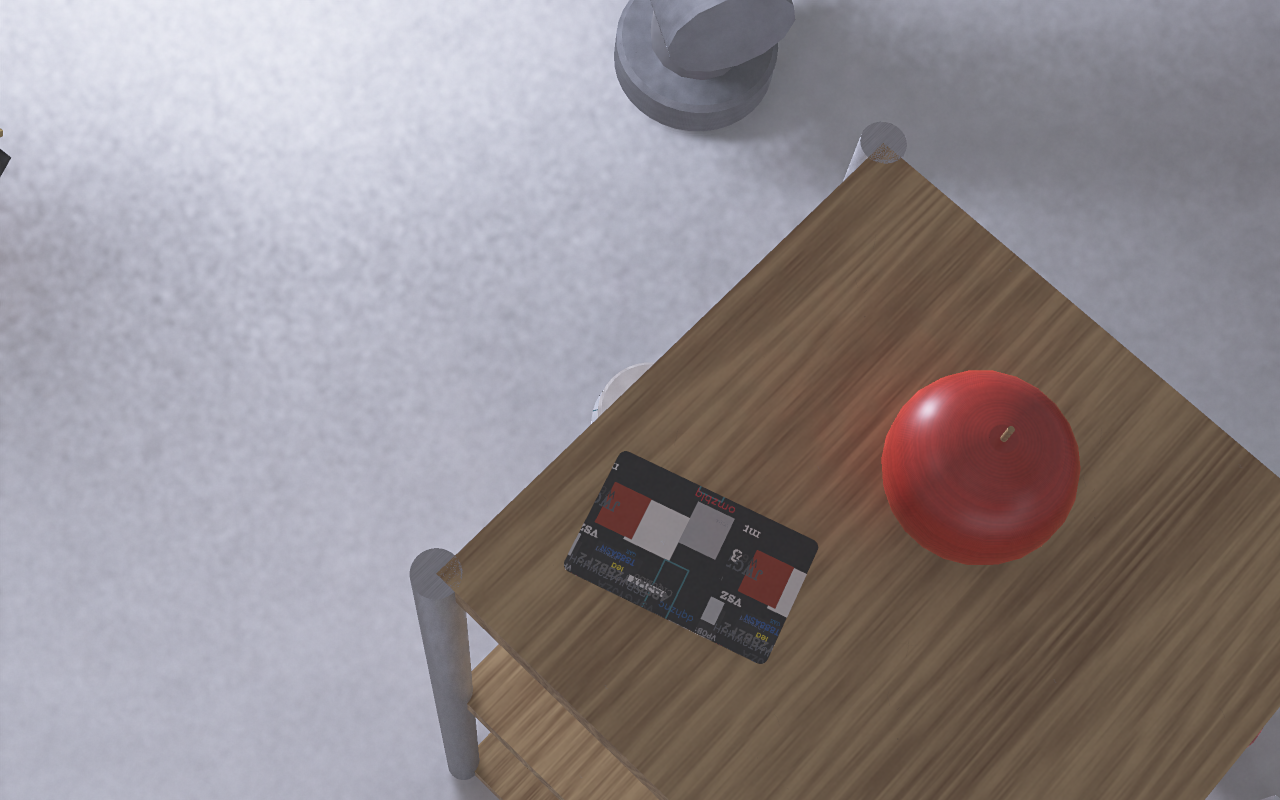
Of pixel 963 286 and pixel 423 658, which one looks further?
pixel 423 658

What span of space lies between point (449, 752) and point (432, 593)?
38.1 cm

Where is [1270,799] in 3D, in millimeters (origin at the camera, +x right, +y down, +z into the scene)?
(397, 252, 1107)

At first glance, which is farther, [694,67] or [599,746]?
[694,67]

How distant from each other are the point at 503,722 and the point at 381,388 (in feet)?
1.24

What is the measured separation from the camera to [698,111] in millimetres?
1258

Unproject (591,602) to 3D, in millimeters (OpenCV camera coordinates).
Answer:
(-18, 77, 670)

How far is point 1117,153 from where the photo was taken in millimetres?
1307

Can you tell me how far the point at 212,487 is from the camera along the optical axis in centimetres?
116.9

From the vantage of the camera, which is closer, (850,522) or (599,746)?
(850,522)

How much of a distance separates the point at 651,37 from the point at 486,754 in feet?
1.72

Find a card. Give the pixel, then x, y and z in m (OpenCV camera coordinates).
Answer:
(692,557), at (0.020, 0.061, 0.678)

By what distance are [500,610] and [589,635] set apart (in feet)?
0.12

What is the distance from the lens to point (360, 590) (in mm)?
1152

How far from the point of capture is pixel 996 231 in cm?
127.7

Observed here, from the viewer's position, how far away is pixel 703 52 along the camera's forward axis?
1195 millimetres

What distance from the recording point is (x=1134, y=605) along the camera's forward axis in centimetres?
68.5

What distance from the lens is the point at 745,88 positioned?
1263 mm
